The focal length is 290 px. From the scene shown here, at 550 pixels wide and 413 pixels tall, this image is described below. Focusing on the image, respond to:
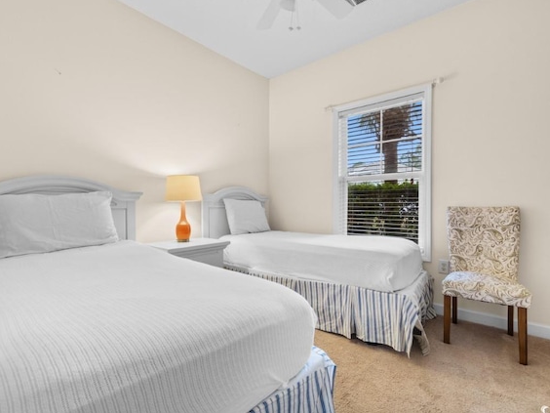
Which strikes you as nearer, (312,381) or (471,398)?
(312,381)

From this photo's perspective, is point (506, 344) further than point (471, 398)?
Yes

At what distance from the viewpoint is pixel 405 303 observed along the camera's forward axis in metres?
1.99

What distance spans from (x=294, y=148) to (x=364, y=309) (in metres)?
2.26

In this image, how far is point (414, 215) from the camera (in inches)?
115

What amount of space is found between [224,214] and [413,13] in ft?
8.96

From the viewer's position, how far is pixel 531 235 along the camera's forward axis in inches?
91.0

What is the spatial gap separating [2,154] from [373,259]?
2667 mm

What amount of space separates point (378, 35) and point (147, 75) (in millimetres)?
2383

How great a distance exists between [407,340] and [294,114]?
285 centimetres

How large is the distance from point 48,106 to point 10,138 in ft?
1.14

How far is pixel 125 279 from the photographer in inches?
44.4

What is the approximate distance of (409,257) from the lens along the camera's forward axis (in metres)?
2.24

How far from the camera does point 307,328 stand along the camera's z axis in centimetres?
103

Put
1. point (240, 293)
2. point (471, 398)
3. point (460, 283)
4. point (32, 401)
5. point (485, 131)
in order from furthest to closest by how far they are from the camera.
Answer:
point (485, 131)
point (460, 283)
point (471, 398)
point (240, 293)
point (32, 401)

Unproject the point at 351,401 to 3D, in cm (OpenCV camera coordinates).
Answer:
(40, 102, 152)

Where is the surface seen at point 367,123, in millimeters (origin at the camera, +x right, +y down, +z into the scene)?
(1020, -922, 3226)

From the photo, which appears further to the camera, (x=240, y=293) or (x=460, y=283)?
(x=460, y=283)

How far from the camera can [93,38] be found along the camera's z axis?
7.50 feet

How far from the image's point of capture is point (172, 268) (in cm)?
132

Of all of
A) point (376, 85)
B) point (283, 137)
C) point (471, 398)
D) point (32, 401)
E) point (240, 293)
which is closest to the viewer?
point (32, 401)

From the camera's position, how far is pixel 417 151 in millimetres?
2897

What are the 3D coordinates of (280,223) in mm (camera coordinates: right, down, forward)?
(68, 227, 3932)
